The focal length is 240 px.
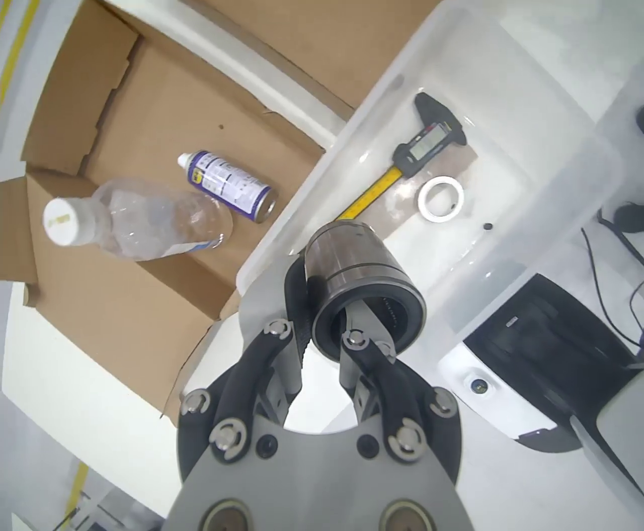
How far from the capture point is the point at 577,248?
0.614 metres

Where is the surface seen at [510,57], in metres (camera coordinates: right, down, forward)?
(0.205, -0.234, 0.230)

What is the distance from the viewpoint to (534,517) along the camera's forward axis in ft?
3.845

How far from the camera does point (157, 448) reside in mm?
433

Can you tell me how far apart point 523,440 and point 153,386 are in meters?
1.080

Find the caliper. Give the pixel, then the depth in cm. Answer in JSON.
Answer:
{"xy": [427, 144], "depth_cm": 24.7}

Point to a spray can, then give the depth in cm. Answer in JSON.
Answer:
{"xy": [227, 184], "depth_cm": 25.5}

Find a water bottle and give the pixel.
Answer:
[151,222]

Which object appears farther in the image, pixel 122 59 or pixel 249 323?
pixel 122 59

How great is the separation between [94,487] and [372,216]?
3006mm

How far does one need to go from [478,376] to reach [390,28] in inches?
32.48

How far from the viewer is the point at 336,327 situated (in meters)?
0.119

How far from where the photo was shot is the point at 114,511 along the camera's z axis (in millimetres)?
1773

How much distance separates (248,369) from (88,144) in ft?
1.357

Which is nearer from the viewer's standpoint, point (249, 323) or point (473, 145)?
point (249, 323)

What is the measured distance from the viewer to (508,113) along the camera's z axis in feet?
0.800

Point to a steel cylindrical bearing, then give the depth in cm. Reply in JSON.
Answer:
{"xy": [359, 287], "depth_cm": 10.7}

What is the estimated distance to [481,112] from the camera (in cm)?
24.8

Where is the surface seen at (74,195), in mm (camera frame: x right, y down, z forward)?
(-310, -103, 286)

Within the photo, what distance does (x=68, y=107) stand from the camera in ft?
0.846

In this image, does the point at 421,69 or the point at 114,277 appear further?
the point at 114,277
